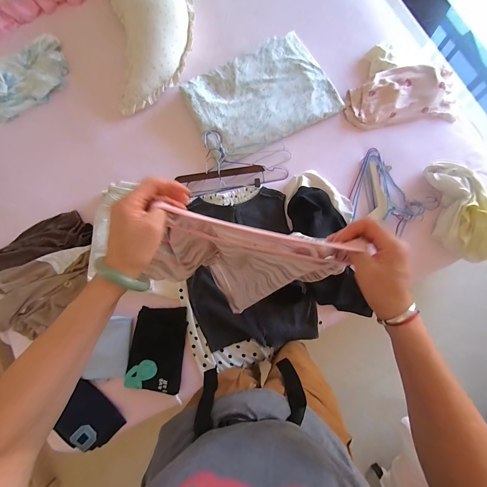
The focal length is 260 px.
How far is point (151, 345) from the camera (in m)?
0.81
